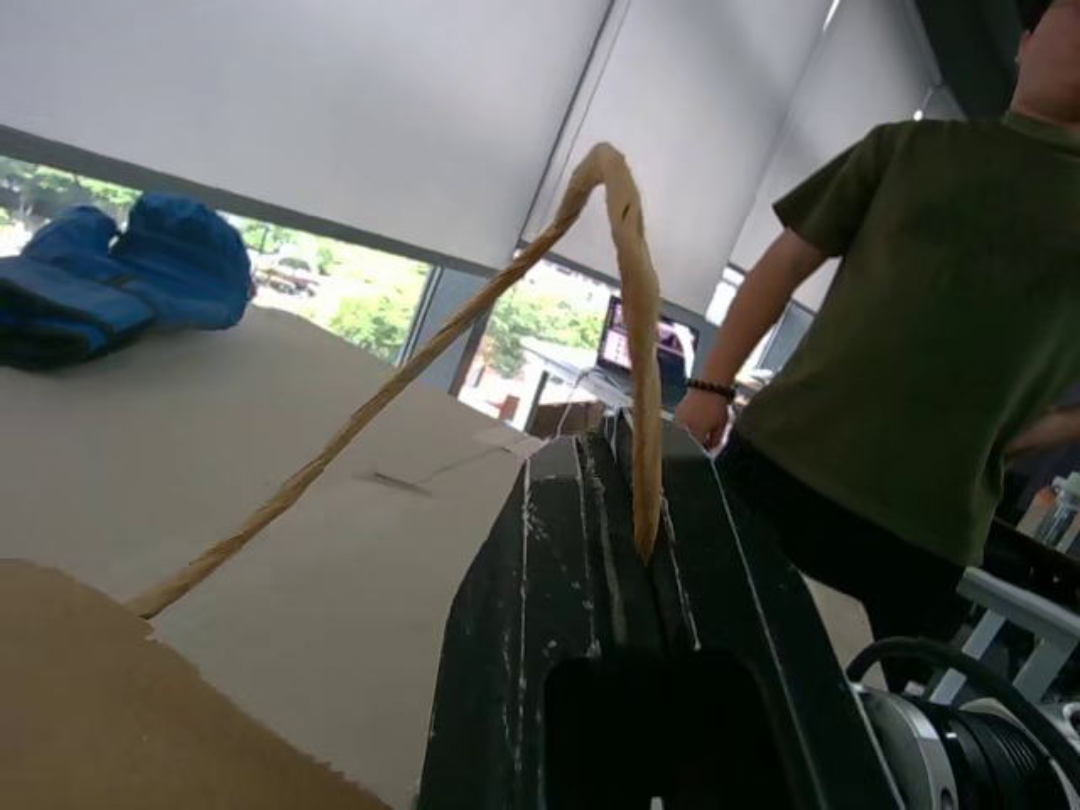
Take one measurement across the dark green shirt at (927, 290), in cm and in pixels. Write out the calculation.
True span ≈ 57.4 cm
Edge pixels: (886, 528), (956, 123)
Apparent span = sqrt((956 - 886)^2 + (528 - 123)^2) = 411 px
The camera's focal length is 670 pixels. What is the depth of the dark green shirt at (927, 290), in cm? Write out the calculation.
Depth = focal length * true span / apparent span = 670 * 57.4 / 411 = 93.6 cm
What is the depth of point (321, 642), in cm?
30.6
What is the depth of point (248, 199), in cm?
98.4
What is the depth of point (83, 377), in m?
0.481
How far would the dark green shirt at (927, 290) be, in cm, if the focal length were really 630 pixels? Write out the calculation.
Depth = focal length * true span / apparent span = 630 * 57.4 / 411 = 88.0 cm
